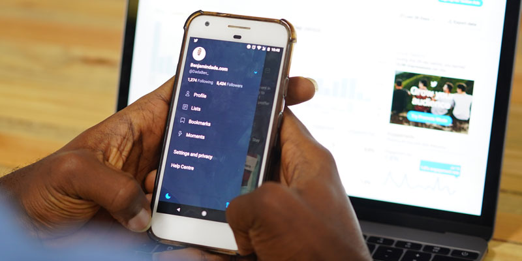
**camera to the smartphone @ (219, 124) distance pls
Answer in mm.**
453 mm, roughly.

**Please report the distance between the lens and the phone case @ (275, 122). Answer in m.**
0.445 m from the camera.

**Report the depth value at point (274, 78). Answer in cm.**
44.9 cm, roughly.

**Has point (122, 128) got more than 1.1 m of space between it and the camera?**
no

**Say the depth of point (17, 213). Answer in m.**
About 0.435 m from the camera.

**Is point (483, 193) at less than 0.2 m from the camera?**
no

